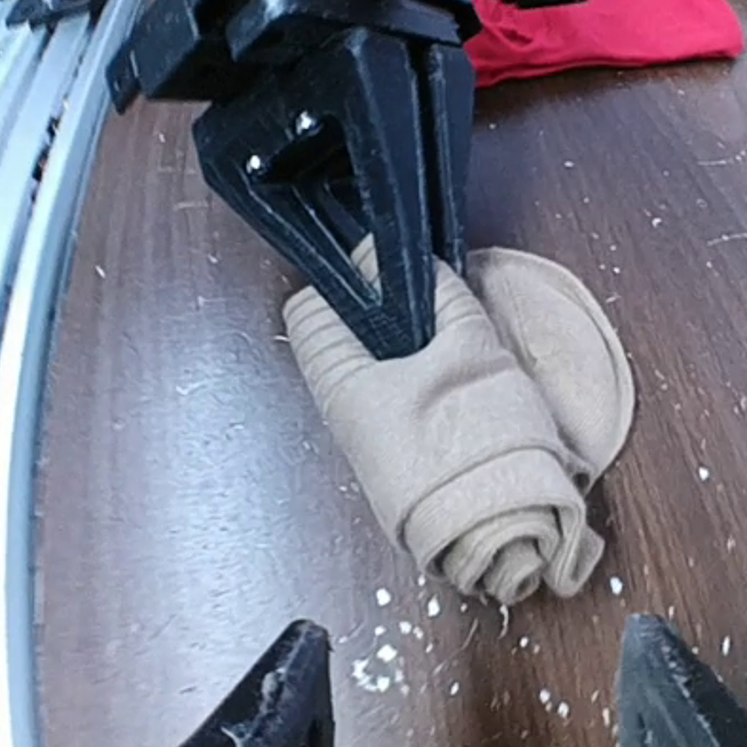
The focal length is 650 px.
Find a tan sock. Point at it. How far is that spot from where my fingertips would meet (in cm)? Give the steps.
Where the fingertips would meet: pixel (476, 653), depth: about 9.2 cm
Tan sock: pixel (459, 452), depth: about 13.4 cm
Ahead = object depth - fingertip depth = 13.4 - 9.2 = 4.2 cm
Right of the fingertips: about -0.3 cm
Down from the fingertips: about -2.4 cm
Straight-line distance = sqrt(ahead^2 + right^2 + down^2) = sqrt(4.2^2 + (-0.3)^2 + (-2.4)^2) = 4.8 cm
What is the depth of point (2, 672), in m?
0.13
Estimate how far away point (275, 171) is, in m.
0.16
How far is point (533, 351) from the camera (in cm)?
17.9
